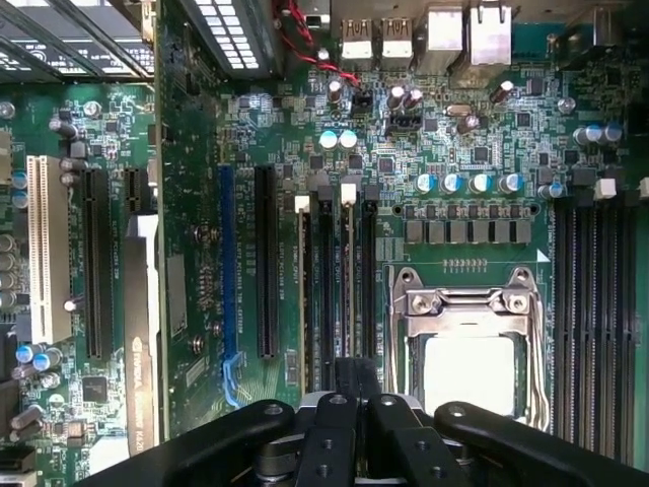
Which one is deeper in the image, point (158, 284) or point (548, 48)? Return JSON. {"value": "point (548, 48)"}
From the camera's point of view, is point (126, 131) more than 34cm away? Return JSON. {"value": false}
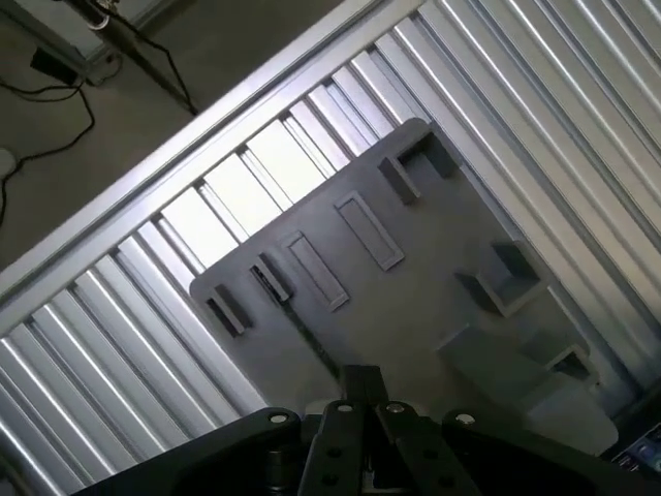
Which one is deeper in the image, point (473, 369) or point (277, 307)? Return JSON. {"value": "point (277, 307)"}
From the camera's point of view, is point (507, 298) more than 10cm away? Return JSON. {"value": true}
